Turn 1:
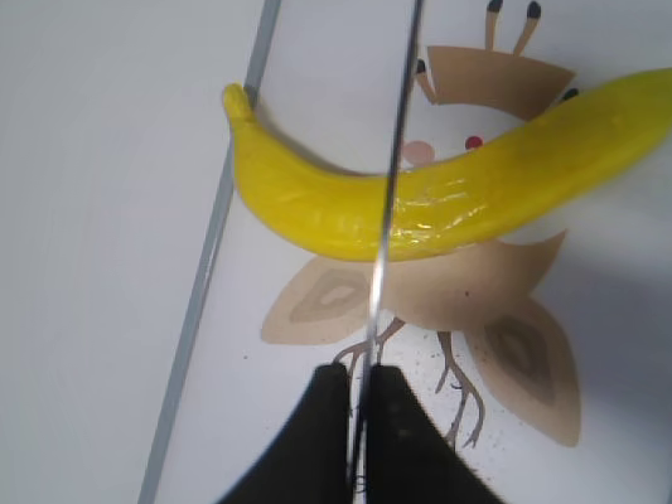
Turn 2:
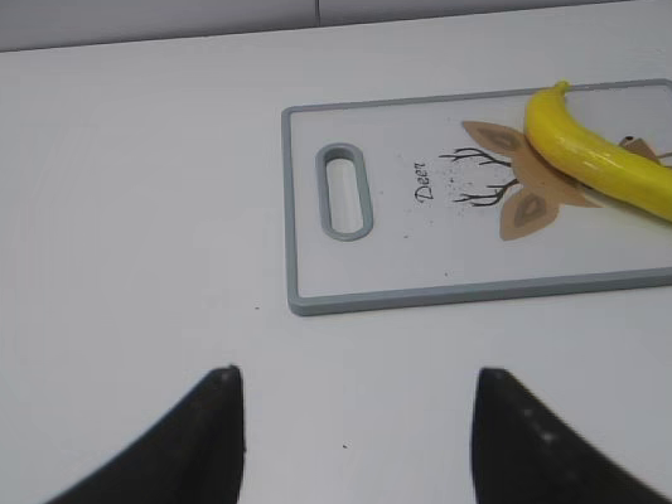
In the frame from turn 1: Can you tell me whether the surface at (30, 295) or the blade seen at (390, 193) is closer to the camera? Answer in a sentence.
In the depth comparison of the surface at (30, 295) and the blade seen at (390, 193), the closer one is the blade seen at (390, 193).
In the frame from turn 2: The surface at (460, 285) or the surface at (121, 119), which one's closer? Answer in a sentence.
Of the two, the surface at (121, 119) and the surface at (460, 285), the one nearest the camera is the surface at (460, 285).
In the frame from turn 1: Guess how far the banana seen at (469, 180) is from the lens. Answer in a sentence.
The estimated depth of the banana seen at (469, 180) from the camera is 22.4 centimetres.
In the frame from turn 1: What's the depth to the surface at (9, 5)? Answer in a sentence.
The surface at (9, 5) is at a depth of 33.2 centimetres.
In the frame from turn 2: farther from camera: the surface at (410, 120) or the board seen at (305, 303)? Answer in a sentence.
Between the board seen at (305, 303) and the surface at (410, 120), the one that lies farther from the camera is the surface at (410, 120).
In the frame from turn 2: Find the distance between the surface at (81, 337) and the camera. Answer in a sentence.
The z-distance from the camera to the surface at (81, 337) is 42.1 centimetres.
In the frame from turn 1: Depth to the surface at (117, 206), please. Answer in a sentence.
The distance between the lens and the surface at (117, 206) is 31.3 centimetres.
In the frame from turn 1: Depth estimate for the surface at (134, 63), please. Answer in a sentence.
The photo places the surface at (134, 63) at a depth of 31.0 centimetres.
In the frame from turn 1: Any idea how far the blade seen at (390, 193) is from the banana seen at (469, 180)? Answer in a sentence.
From the blade seen at (390, 193) to the banana seen at (469, 180) it is 3.0 centimetres.
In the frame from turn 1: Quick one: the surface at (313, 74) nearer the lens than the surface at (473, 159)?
no
